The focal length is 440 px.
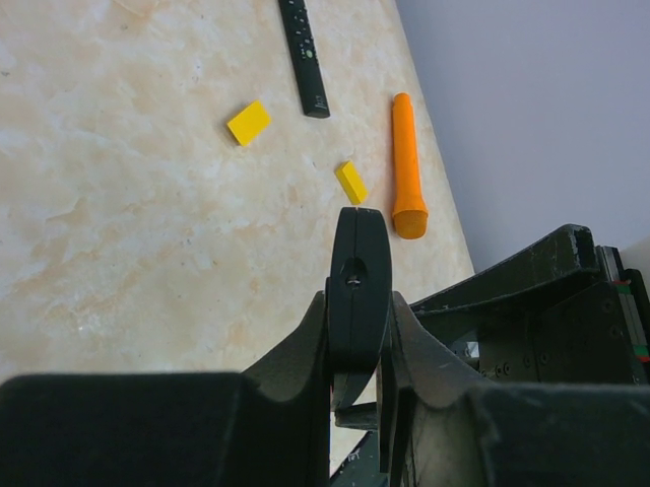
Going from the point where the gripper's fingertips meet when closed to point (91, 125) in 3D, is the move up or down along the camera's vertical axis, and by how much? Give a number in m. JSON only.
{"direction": "up", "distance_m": 0.102}

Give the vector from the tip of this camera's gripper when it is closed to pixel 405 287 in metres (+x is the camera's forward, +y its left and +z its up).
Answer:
(0.463, -0.101, -0.043)

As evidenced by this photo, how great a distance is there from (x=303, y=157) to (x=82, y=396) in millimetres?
469

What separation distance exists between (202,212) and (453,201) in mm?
549

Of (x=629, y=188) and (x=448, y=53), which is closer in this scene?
(x=629, y=188)

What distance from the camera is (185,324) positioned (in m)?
0.347

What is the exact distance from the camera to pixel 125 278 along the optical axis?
319 millimetres

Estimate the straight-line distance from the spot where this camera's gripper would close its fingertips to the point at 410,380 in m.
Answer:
0.065

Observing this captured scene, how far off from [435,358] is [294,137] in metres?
0.419

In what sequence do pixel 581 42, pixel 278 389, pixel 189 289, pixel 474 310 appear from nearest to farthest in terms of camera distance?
pixel 278 389
pixel 474 310
pixel 189 289
pixel 581 42

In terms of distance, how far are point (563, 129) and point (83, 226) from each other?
2.384ft

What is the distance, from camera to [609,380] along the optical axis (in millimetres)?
145

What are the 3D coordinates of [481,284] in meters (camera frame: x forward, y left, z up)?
(0.187, -0.069, -0.018)

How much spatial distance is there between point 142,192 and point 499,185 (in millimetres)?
663

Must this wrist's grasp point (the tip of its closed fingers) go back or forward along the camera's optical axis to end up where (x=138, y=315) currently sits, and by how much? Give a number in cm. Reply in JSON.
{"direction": "forward", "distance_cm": 17.2}

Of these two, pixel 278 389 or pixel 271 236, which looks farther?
pixel 271 236

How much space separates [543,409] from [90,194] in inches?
13.00

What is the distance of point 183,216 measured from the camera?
0.363 m

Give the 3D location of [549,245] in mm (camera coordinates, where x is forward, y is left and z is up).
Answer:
(165, -89, -1)

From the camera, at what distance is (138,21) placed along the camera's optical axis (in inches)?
14.32

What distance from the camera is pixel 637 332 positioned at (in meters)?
0.144

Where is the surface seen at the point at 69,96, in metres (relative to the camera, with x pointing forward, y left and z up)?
(0.313, 0.173, 0.100)

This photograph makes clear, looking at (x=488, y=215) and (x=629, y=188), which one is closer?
(x=629, y=188)

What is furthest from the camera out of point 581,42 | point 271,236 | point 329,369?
point 581,42

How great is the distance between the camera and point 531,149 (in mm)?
756

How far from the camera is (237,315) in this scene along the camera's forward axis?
385mm

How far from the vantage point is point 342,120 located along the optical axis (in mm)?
566
